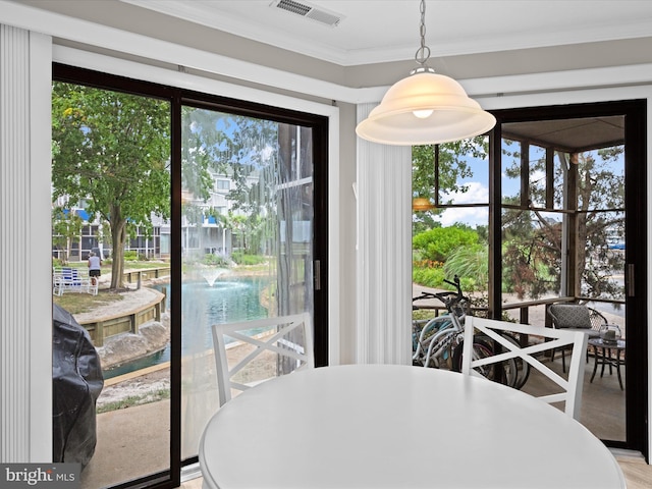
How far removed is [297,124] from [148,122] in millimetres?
978

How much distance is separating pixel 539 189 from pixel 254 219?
1845 millimetres

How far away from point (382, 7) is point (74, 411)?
2548mm

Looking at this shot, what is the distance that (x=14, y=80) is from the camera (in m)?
1.89

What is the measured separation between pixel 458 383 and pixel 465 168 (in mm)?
1736

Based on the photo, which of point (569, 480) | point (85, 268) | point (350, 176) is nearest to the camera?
point (569, 480)

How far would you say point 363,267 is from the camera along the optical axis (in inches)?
117

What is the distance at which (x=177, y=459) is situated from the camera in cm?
239

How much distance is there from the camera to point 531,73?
2.71 metres

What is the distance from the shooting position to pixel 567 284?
114 inches

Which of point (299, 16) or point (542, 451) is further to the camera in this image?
point (299, 16)

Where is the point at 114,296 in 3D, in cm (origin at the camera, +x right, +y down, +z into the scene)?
(-106, 26, 226)

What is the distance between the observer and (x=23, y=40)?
190cm

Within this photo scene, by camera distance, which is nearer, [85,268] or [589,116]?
[85,268]

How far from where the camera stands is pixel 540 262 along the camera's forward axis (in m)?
2.91

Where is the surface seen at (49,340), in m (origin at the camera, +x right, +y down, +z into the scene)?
(-1.21, 0.42, 1.97)

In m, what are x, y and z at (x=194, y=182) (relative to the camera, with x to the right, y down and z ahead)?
(-0.75, -0.35, 2.54)

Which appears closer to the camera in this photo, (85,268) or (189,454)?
(85,268)

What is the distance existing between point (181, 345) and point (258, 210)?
0.92m

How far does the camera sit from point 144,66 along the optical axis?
2223 millimetres

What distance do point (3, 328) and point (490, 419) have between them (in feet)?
6.30

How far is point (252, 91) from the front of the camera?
2.60 meters

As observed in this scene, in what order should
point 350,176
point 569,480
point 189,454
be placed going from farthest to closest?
1. point 350,176
2. point 189,454
3. point 569,480
